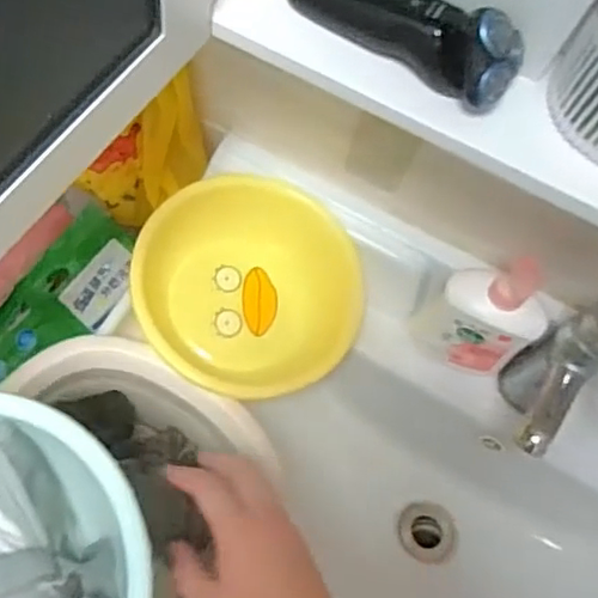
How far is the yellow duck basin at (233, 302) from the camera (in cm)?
75.4
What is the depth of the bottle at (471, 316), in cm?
70.7
